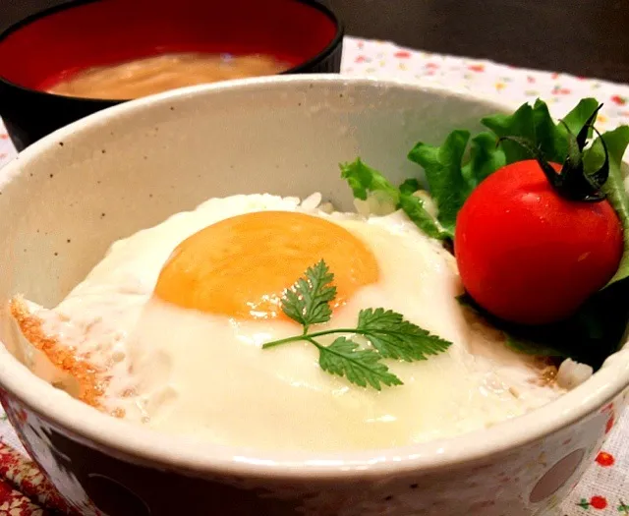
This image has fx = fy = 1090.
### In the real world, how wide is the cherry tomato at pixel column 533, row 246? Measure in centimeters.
3.2 cm

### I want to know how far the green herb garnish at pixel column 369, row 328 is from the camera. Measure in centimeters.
20.5 cm

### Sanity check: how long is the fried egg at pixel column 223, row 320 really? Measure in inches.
4.1 in

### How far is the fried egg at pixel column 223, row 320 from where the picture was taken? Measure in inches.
8.2 in

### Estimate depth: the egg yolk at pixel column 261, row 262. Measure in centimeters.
21.8 cm

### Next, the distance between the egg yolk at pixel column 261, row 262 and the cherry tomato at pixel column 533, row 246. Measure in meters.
0.053 m

